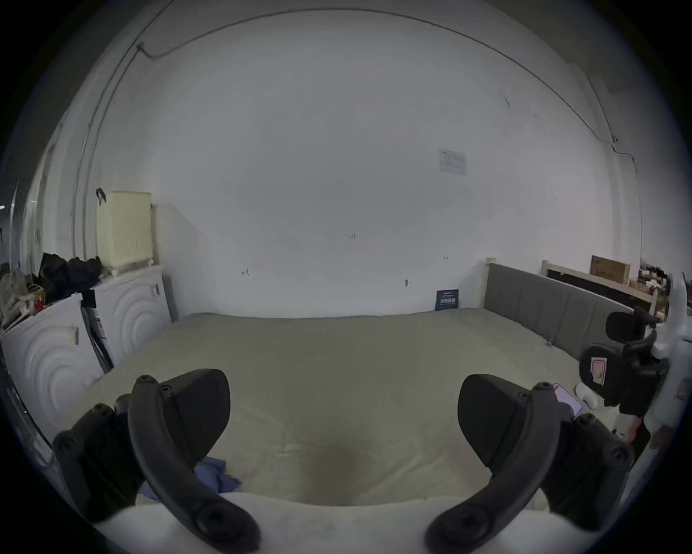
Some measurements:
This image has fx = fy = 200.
Tell me which of the surface at (199, 255) and the surface at (411, 453) sits nearer to the lens.
Answer:
The surface at (411, 453).
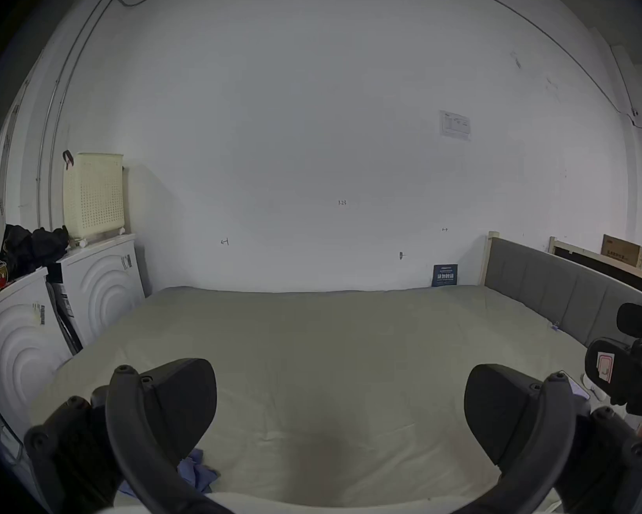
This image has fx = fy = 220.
Tell me which of the surface at (232, 102) and the surface at (184, 258) sits nearer to the lens.
Answer:
The surface at (232, 102).
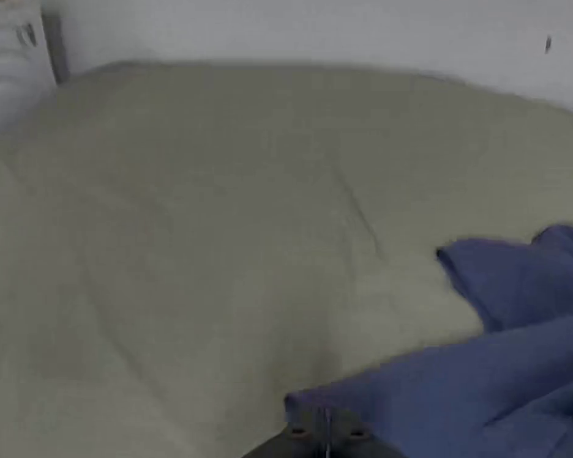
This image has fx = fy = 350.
Tell me which of the surface at (296, 230) and the surface at (197, 375) sits nearer to the lens.
Answer:
The surface at (197, 375).
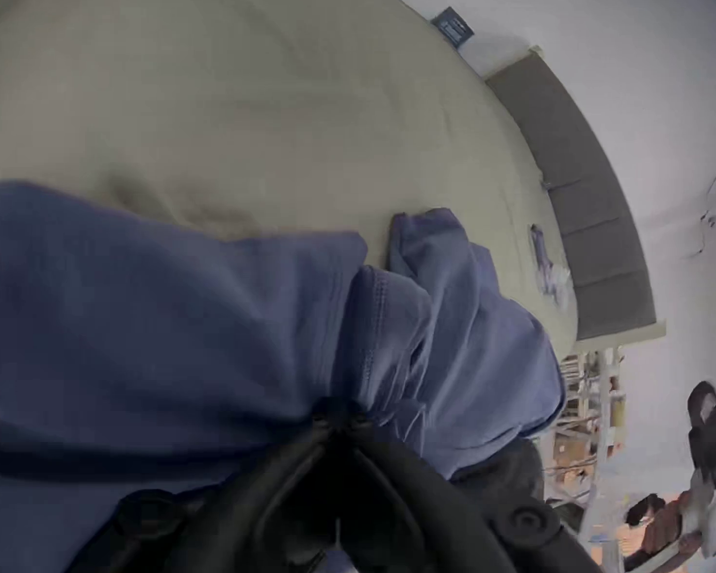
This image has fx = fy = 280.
Tell me which of the surface at (274, 396) and the surface at (524, 161) sits nearer to the lens.
Answer:
The surface at (274, 396).
